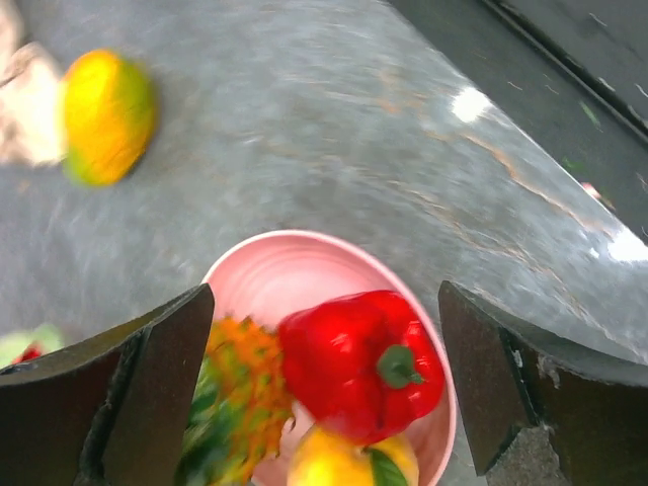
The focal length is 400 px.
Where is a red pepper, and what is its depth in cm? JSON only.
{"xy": [358, 358], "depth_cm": 19.2}
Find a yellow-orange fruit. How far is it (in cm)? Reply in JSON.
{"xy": [338, 465], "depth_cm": 20.4}
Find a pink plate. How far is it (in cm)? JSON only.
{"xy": [273, 277], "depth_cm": 28.4}
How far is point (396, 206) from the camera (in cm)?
24.6
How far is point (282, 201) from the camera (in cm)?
28.2
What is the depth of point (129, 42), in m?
0.328
